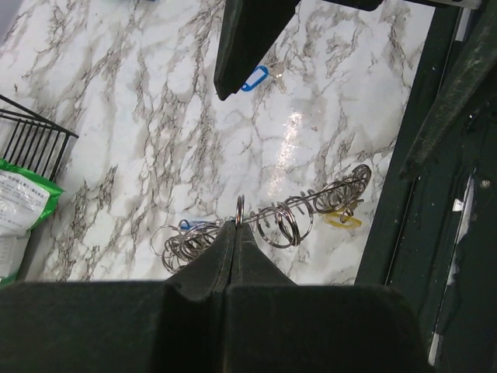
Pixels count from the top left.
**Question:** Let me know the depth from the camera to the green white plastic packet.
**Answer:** ~39.3 cm

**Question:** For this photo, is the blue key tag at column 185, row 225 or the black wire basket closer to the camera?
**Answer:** the blue key tag

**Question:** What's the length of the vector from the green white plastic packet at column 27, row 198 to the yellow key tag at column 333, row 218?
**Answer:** ~40.1 cm

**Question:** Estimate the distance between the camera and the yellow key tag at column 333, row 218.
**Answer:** ~39.8 cm

